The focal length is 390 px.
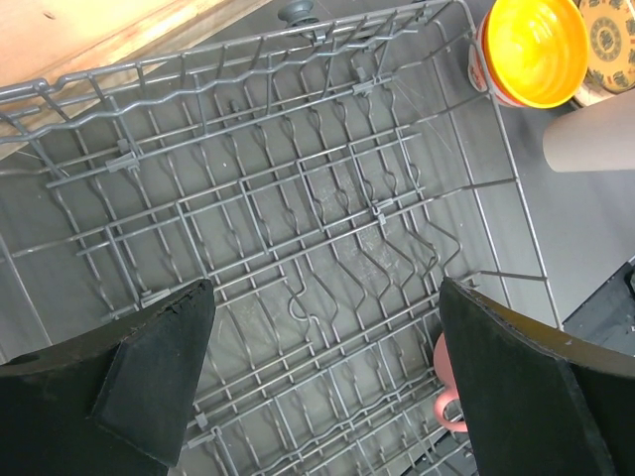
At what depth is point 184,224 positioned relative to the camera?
0.338 m

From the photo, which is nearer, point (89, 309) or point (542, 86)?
point (89, 309)

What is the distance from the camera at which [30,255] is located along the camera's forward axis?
30.3cm

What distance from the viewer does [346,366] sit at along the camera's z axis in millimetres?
395

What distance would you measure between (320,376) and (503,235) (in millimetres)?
274

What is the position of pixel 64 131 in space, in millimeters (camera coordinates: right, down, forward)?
(-209, -87, 310)

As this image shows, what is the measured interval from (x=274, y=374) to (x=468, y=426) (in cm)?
27.6

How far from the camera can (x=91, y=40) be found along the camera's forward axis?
0.314 metres

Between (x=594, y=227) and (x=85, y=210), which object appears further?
(x=594, y=227)

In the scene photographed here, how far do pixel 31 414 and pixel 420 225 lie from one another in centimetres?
39.8

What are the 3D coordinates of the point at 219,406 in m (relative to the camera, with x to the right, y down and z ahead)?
(-0.093, 0.152, 0.350)

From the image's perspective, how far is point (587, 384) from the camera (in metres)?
0.063

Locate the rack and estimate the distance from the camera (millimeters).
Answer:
(299,228), 378 millimeters

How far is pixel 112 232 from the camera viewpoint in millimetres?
323

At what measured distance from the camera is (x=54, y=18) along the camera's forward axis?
30.5 centimetres

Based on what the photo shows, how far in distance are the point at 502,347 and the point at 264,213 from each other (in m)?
0.295

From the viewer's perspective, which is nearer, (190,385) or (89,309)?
(190,385)

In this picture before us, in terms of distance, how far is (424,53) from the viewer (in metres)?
0.427

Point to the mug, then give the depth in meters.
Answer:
[445,392], 0.404 meters
